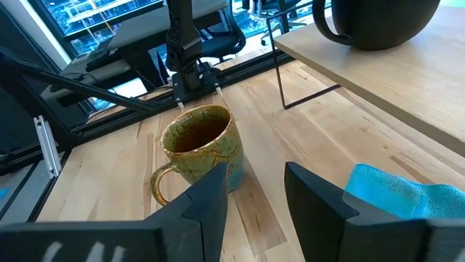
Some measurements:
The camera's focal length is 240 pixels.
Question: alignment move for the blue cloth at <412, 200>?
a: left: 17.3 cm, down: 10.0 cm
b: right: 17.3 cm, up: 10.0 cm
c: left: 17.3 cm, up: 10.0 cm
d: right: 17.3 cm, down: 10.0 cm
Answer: d

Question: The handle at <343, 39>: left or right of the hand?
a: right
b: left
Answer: a

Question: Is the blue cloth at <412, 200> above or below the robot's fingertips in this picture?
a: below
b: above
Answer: a

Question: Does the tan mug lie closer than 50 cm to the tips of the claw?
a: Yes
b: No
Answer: a

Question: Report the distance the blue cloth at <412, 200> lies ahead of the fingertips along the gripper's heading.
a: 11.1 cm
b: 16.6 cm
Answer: a

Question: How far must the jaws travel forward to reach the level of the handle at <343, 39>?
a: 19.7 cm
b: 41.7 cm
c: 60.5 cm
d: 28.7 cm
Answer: a

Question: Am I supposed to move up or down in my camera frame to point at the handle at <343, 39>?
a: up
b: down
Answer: a

